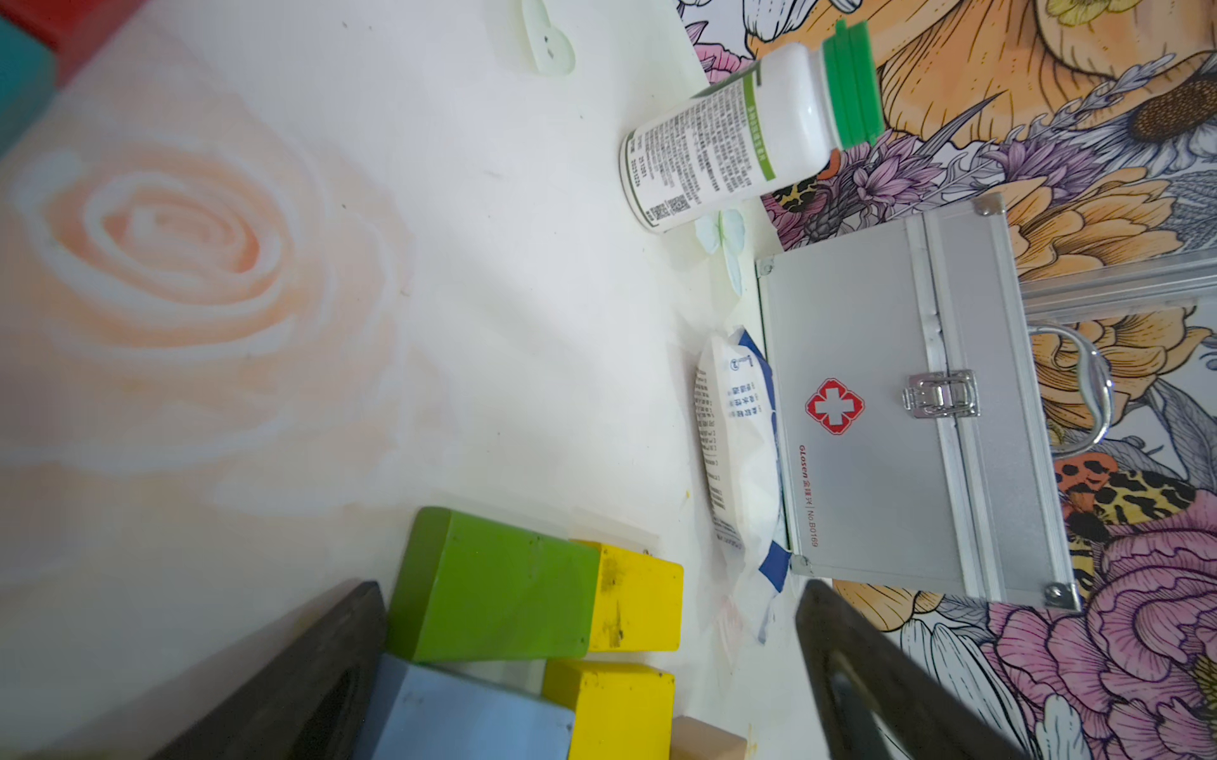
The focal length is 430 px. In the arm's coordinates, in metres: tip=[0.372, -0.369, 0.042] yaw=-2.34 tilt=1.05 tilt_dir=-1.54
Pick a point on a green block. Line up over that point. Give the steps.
Green block: at (496, 587)
Where the gripper would land: (515, 586)
Error right in the picture: about -0.006 m
Error up in the picture: about 0.002 m
Picture right, in the arm's axes = (cos(yaw), sin(yaw)) = (cos(-2.34), sin(-2.34)) = (-0.696, -0.718)
Picture up, in the arm's axes = (-sin(yaw), cos(yaw)) = (0.718, -0.696)
Move = error right * picture right + error up * picture up = -0.006 * (-0.696, -0.718) + 0.002 * (0.718, -0.696) = (0.006, 0.003) m
New position = tip + move = (0.372, -0.369) + (0.006, 0.003) = (0.378, -0.366) m
Distance to move = sqrt(0.006^2 + 0.003^2) = 0.007 m
Lined up to begin with (within 0.02 m)? 0.007 < 0.02, so yes
